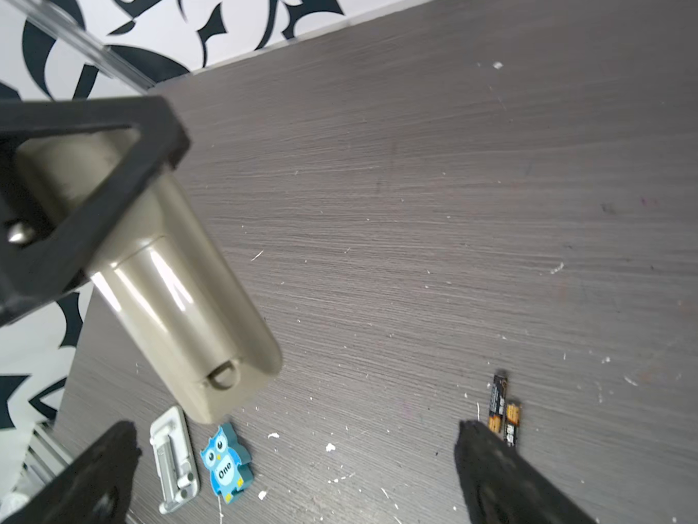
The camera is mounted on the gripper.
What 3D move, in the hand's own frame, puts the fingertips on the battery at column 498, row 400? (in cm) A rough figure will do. right 17, down 16, forward 14
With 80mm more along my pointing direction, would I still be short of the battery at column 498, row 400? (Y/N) Y
